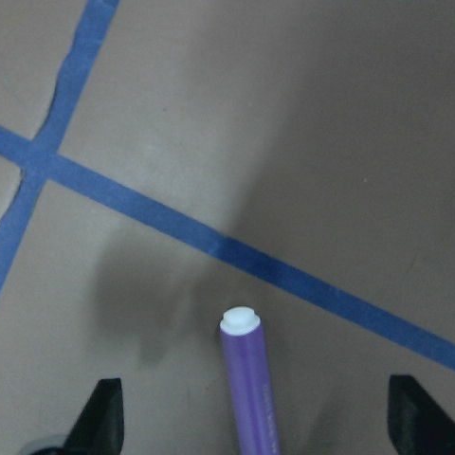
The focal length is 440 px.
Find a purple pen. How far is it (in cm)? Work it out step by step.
Location: (242, 336)
Edge pixels: (230, 385), (269, 378)
Size in the image = √((269 − 230)² + (385 − 378)²) = 40 px
Actual size ≈ 1.5 cm
Depth = focal length × actual size ÷ size in the image = 440 × 1.5 ÷ 40 = 16.5 cm
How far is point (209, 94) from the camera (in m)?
0.149
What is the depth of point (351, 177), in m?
0.155
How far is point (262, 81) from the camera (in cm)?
14.8
